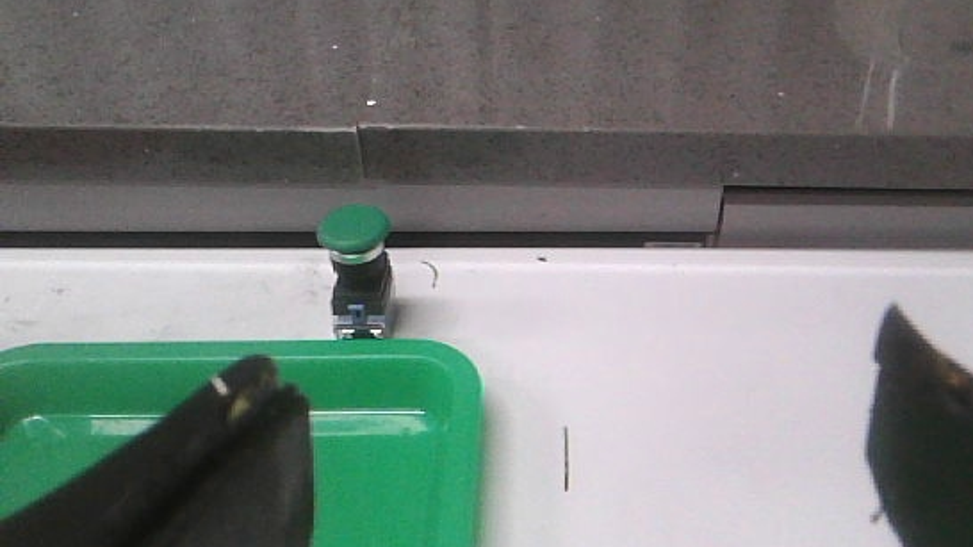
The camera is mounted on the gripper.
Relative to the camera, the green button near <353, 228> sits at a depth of 46.9 centimetres.
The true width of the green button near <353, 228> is 3.7 centimetres.
